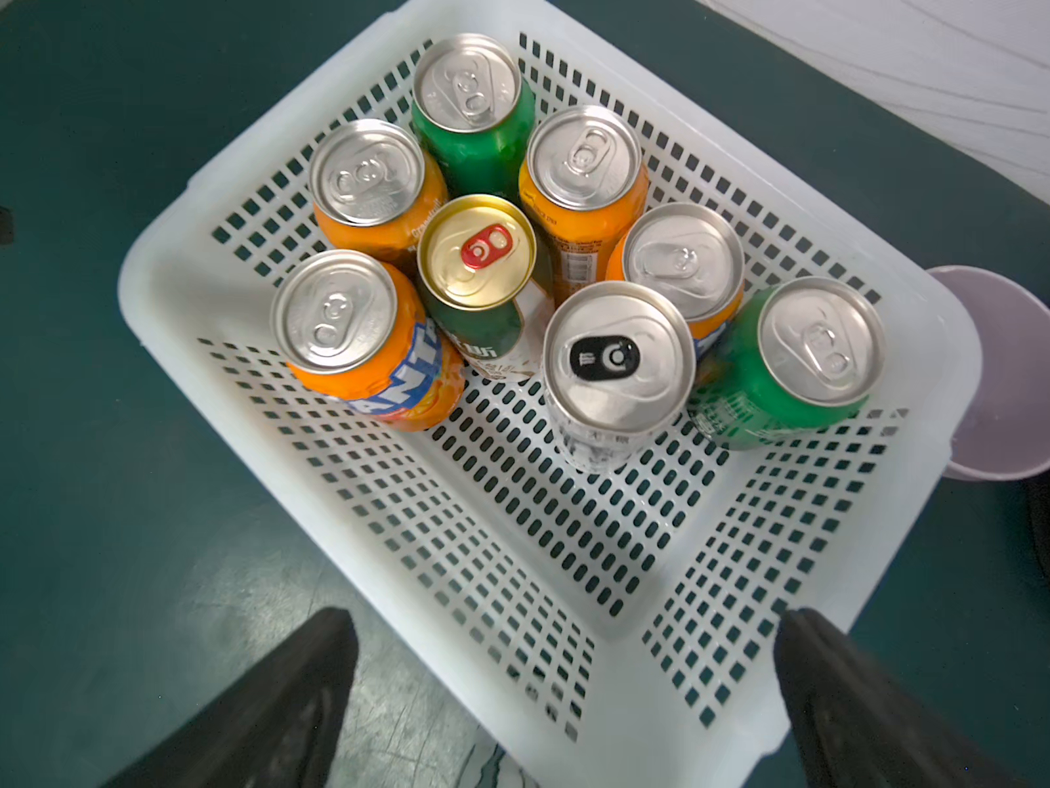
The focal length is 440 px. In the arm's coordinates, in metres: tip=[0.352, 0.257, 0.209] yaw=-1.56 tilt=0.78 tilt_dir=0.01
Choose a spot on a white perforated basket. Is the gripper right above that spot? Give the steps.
White perforated basket: at (589, 600)
Spot straight below the gripper: (554, 573)
Error right in the picture: about 0.022 m
Error up in the picture: about -0.014 m
Picture right, in the arm's axes = (cos(yaw), sin(yaw)) = (cos(-1.56), sin(-1.56)) = (0.011, -1.000)
Picture up, in the arm's axes = (-sin(yaw), cos(yaw)) = (1.000, 0.011)
Move = error right * picture right + error up * picture up = 0.022 * (0.011, -1.000) + (-0.014) * (1.000, 0.011) = (-0.014, -0.022) m
New position = tip + move = (0.352, 0.257) + (-0.014, -0.022) = (0.338, 0.235) m
Distance to move = sqrt((-0.014)^2 + (-0.022)^2) = 0.026 m
Lined up (within 0.02 m)? 0.026 >= 0.02, so no
